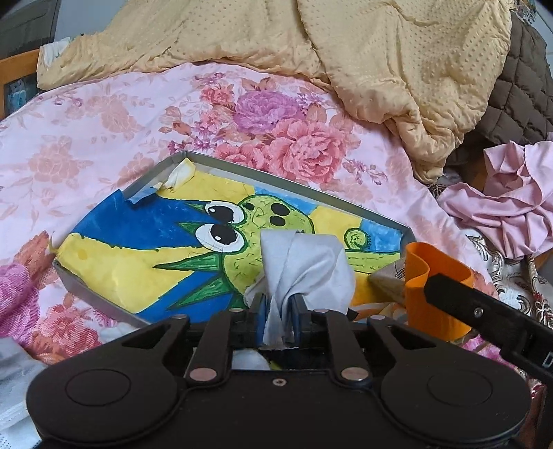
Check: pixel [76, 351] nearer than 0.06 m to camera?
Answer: No
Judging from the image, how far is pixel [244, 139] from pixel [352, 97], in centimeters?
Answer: 23.5 cm
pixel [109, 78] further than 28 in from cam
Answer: No
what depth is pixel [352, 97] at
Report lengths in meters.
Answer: 0.443 m
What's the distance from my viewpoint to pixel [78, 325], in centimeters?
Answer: 15.4 cm
